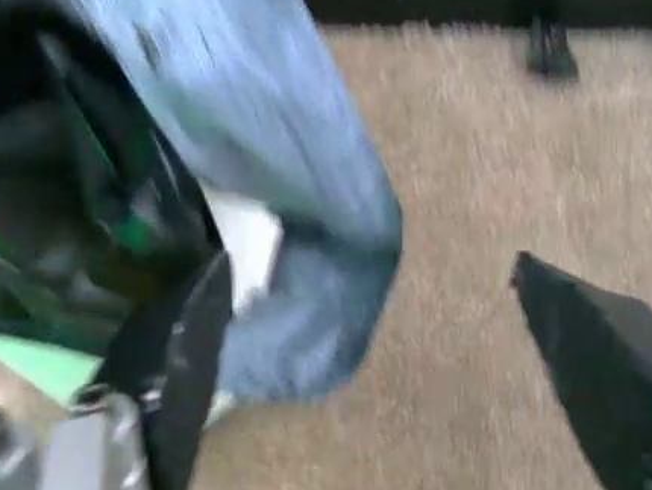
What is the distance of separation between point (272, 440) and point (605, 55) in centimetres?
45.7

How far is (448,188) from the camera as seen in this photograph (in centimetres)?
46.5

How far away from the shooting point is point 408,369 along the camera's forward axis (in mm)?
385

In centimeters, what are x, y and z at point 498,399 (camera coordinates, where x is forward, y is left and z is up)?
(37.3, -13.0, -8.8)

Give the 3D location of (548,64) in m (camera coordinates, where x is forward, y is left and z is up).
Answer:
(0.517, -0.228, 0.139)

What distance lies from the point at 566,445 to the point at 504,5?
344 millimetres

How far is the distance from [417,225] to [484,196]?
0.223 feet

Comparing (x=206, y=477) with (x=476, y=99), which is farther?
(x=476, y=99)

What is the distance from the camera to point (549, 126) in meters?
0.495

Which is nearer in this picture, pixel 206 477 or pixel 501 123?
pixel 206 477

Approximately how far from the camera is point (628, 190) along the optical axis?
18.08 inches

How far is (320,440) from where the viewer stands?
0.361 m

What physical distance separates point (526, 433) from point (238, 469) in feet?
0.697

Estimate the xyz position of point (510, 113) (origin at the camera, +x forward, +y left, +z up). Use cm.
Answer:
(50.3, -18.4, 9.9)

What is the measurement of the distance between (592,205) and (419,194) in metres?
0.156

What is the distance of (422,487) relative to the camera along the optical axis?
34.5 centimetres

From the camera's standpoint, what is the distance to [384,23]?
54.7cm

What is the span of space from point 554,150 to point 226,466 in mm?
370

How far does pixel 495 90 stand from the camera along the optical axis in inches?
20.33

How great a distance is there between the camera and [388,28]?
550 millimetres
